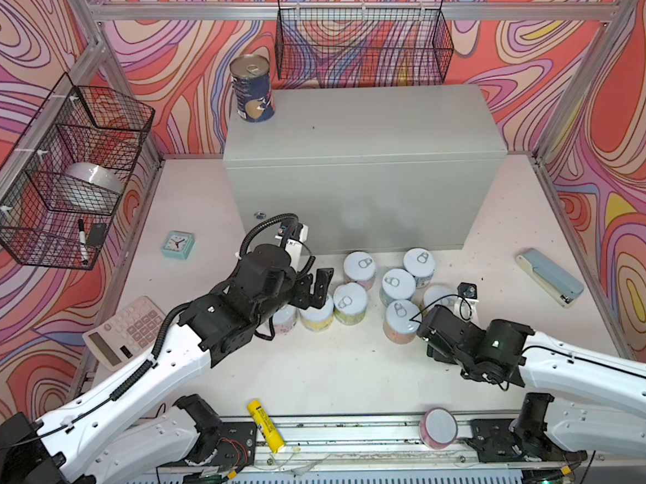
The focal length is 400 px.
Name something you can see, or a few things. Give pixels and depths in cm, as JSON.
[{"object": "dark blue tin can", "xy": [250, 73], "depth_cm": 73.4}, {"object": "yellow glue tube", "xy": [275, 441], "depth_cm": 73.9}, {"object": "pink tape roll", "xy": [438, 427], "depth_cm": 72.8}, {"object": "silver tape roll", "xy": [91, 186], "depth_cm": 71.3}, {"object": "back left pink can", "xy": [359, 267], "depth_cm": 92.9}]
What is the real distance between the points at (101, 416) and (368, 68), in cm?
92.7
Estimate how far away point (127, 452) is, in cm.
52.1
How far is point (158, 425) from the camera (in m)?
0.591
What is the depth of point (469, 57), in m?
1.046
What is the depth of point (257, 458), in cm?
73.5
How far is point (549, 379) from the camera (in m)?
0.531
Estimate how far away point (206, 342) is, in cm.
51.1
